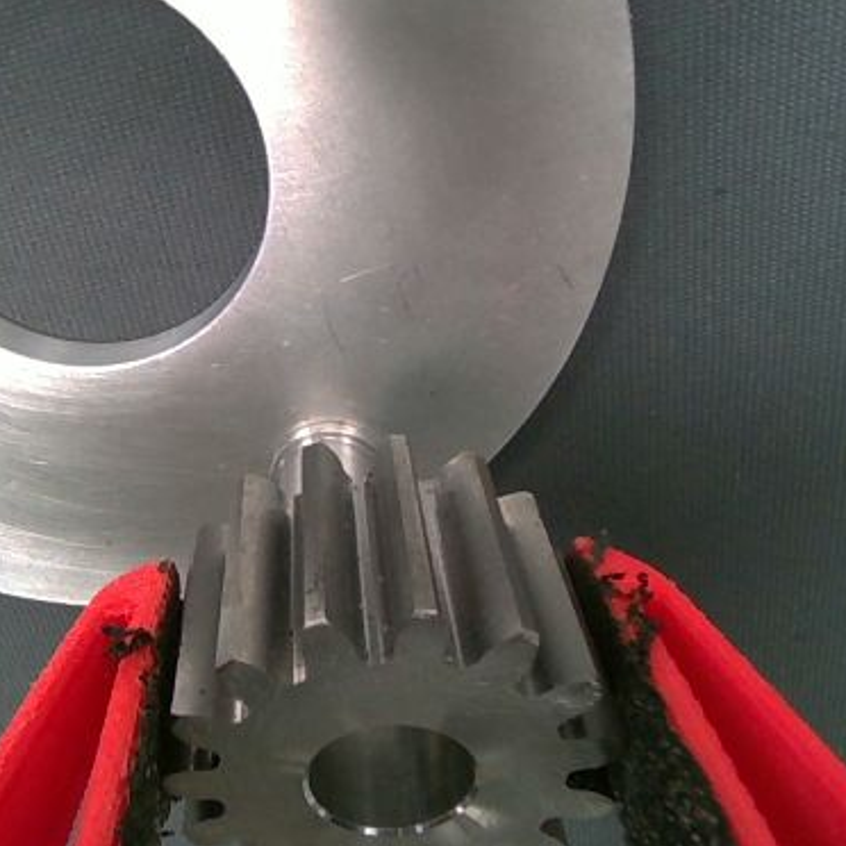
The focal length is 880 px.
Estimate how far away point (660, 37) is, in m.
0.10
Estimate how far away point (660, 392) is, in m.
0.13
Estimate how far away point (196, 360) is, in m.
0.12
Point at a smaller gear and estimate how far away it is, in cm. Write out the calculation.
Location: (387, 708)
Edge pixels: (180, 659), (592, 659)
Span in pixels = 592 - 180 = 412 px
Physical span ≈ 3.6 cm
Distance = focal length · physical span / span in pixels = 880 · 3.6 / 412 = 7.7 cm
